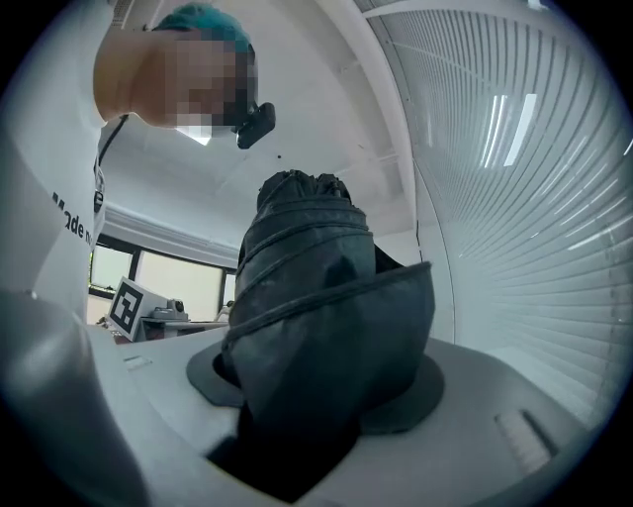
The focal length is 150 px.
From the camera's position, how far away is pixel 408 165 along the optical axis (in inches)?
54.30

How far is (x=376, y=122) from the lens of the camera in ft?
5.667

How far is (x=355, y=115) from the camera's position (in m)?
1.613

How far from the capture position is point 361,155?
229.9 cm

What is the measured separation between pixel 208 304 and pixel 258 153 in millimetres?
3072

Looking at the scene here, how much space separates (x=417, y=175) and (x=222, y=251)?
10.424 feet

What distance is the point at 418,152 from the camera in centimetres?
91.9

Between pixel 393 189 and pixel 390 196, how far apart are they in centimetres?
22.7

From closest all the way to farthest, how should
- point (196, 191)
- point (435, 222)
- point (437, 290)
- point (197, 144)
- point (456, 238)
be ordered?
point (456, 238), point (435, 222), point (437, 290), point (197, 144), point (196, 191)

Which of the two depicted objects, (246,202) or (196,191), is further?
(246,202)

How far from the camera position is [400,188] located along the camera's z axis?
3.036 meters

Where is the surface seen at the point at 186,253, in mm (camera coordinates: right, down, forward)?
(-2290, 41, 2139)

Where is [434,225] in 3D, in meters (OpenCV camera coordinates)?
(0.986, -0.213, 1.055)

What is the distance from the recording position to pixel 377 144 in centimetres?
208.5

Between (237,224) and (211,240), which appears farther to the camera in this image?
(237,224)

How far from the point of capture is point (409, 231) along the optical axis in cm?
281.0

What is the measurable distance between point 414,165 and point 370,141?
1254 mm
